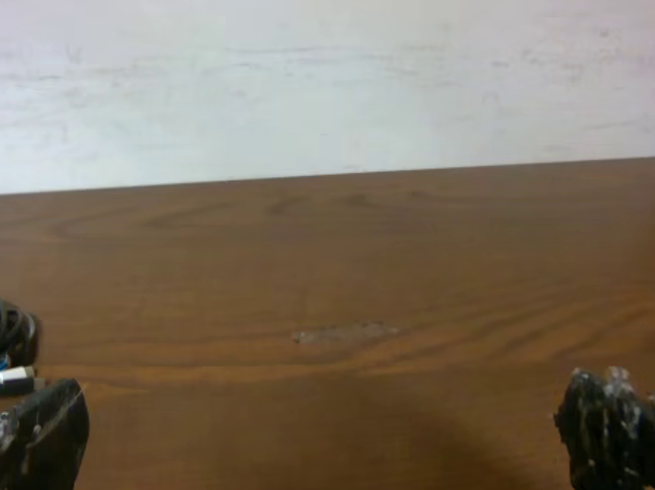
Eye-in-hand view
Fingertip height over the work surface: 16.7 cm
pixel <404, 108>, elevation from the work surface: 8.0 cm
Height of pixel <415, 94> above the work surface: 9.7 cm
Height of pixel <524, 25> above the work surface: 17.0 cm
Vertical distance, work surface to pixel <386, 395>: 0.0 cm
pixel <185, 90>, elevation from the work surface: 11.5 cm
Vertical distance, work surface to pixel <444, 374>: 0.0 cm
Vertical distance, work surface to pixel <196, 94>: 11.0 cm
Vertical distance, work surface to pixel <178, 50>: 15.8 cm
